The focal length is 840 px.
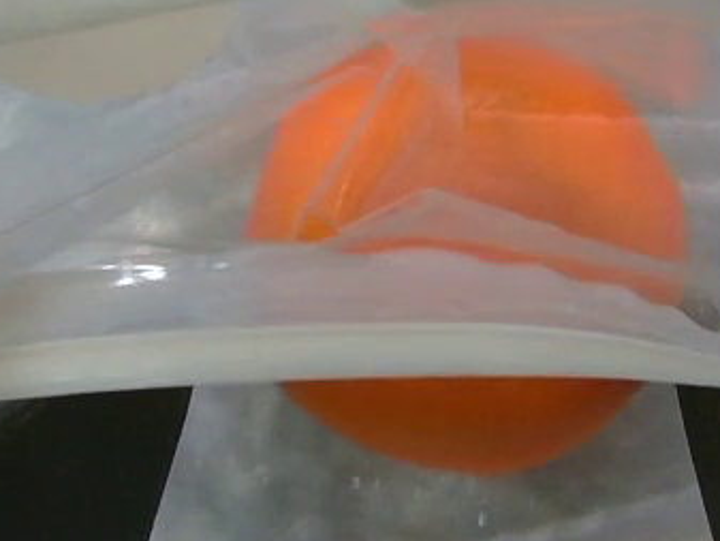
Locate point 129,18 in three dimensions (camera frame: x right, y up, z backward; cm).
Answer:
(-5.2, 5.8, -19.5)

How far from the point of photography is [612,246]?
0.470 feet

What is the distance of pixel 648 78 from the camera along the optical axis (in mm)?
173

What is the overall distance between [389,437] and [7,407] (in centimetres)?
6.6

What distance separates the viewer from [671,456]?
0.546ft

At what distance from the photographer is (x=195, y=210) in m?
0.189

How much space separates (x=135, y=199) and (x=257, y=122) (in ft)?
0.104

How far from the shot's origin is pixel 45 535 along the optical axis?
0.348ft

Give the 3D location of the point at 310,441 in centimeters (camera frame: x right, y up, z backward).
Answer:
(-1.0, -3.6, -18.4)

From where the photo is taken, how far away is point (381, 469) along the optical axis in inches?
7.09

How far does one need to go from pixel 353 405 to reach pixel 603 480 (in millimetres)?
59

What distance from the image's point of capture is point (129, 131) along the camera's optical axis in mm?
195

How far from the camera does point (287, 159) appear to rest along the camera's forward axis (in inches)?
6.17

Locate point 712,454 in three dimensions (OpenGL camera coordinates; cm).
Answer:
(5.4, -2.8, -12.4)

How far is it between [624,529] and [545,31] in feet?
0.350

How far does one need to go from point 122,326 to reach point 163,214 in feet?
0.193

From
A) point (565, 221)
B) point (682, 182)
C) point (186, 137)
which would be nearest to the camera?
point (565, 221)

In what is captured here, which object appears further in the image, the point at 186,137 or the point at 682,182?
the point at 186,137

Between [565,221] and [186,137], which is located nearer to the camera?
[565,221]

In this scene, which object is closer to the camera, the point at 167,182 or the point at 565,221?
the point at 565,221

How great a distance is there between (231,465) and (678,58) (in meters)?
0.130

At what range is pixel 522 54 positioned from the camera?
0.538 ft

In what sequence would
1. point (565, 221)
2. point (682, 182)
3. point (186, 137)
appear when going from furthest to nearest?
point (186, 137), point (682, 182), point (565, 221)
